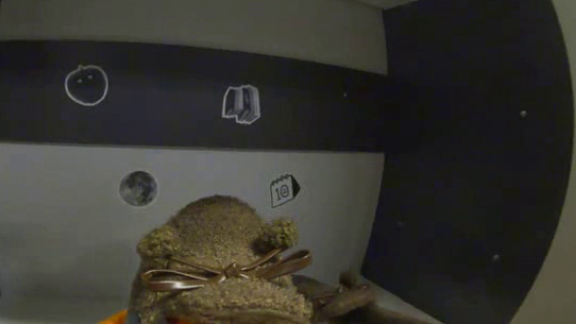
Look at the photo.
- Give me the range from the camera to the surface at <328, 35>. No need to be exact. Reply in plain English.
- Depth: 0.41 m.
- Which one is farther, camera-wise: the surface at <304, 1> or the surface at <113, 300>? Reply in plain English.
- The surface at <304, 1>, it's more distant.
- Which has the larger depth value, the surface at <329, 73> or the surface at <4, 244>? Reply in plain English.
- The more distant is the surface at <329, 73>.
